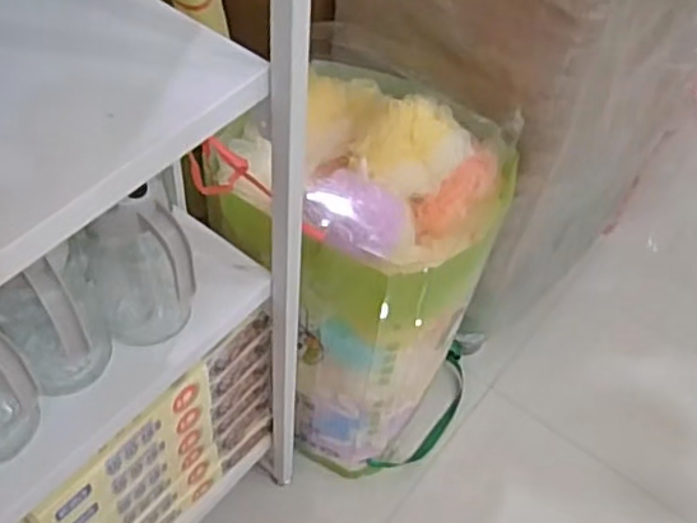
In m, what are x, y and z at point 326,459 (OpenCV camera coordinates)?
(-0.030, 0.274, 1.050)

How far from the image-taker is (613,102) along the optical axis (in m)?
0.874

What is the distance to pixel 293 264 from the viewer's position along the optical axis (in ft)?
2.280

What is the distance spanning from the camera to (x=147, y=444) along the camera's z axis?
28.37 inches

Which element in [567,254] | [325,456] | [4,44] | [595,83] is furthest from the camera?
[567,254]

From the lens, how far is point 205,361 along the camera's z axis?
2.418 feet

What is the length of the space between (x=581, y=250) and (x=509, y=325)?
16.1cm

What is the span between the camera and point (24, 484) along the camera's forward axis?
59.5 cm

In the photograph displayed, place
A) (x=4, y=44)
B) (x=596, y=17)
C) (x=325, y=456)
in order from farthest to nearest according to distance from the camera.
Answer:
(x=325, y=456), (x=596, y=17), (x=4, y=44)

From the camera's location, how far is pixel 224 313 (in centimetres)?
70.1

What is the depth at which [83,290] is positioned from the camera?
0.641m

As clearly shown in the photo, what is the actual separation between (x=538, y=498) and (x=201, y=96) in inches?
30.73

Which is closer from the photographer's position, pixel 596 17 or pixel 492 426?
pixel 596 17

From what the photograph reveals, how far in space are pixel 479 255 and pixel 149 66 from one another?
1.390ft

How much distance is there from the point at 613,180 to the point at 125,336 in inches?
28.64

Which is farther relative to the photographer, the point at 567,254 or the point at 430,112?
the point at 567,254

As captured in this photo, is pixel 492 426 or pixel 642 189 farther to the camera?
pixel 642 189

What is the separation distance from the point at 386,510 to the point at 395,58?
1.973ft

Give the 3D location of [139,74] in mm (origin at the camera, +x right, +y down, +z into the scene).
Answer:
(-146, -130, 524)

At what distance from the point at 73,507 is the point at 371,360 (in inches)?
13.34

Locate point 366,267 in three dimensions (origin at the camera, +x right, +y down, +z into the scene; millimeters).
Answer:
(17, 6, 741)

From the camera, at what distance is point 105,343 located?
0.653 metres

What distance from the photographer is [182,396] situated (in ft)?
2.397
